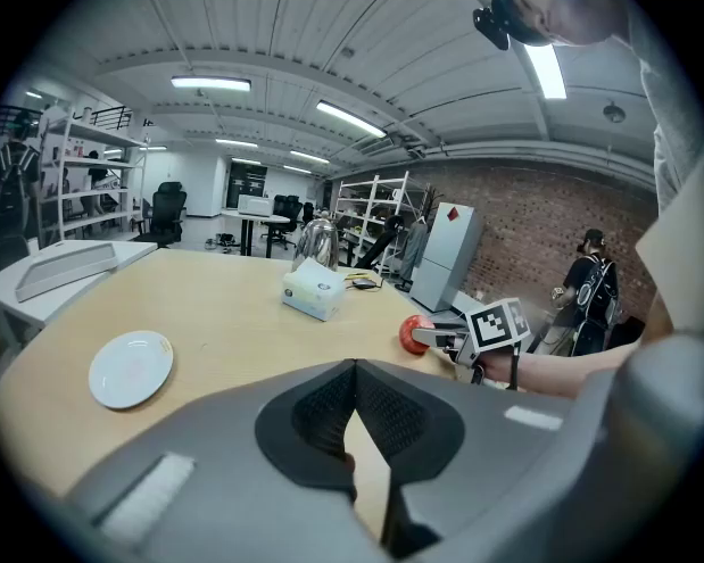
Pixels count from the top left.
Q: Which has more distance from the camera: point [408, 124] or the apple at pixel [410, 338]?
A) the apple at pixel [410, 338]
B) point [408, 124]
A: B)
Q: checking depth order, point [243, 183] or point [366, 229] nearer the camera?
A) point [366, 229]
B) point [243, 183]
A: A)
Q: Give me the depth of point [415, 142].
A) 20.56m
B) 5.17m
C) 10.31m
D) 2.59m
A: D)
